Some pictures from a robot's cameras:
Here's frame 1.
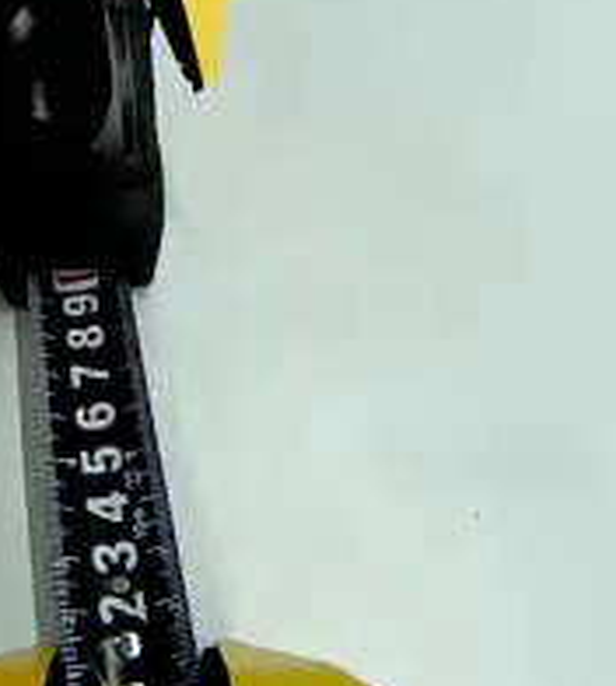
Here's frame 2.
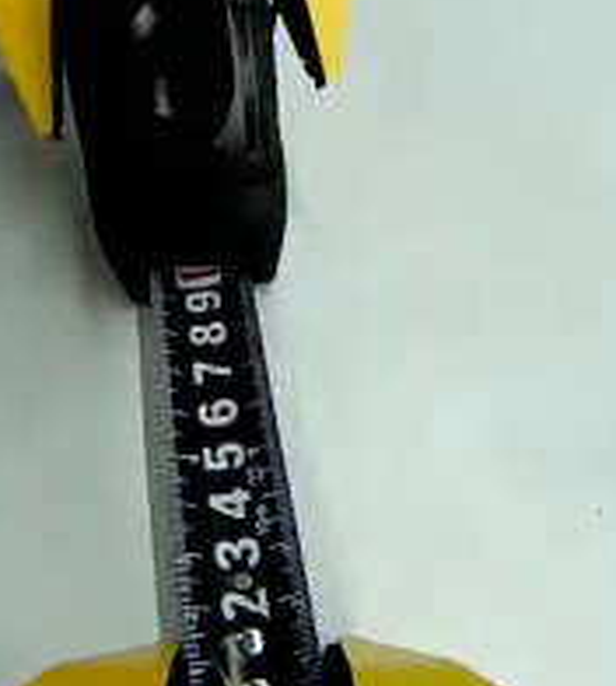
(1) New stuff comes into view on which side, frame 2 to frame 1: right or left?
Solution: Right
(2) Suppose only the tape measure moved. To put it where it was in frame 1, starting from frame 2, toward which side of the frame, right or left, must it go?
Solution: Left
